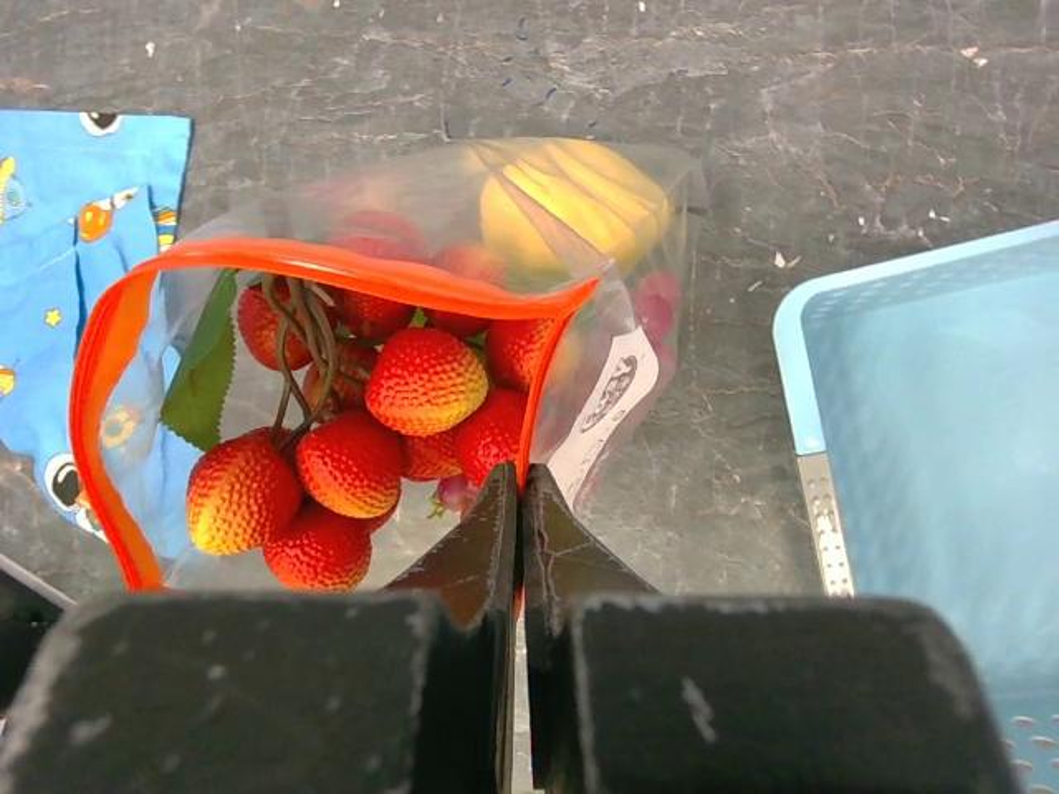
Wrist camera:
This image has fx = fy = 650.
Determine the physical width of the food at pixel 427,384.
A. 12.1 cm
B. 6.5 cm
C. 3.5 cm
C
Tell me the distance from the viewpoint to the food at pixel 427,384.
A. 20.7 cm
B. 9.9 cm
A
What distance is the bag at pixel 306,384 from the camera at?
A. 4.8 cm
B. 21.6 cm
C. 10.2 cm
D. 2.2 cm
B
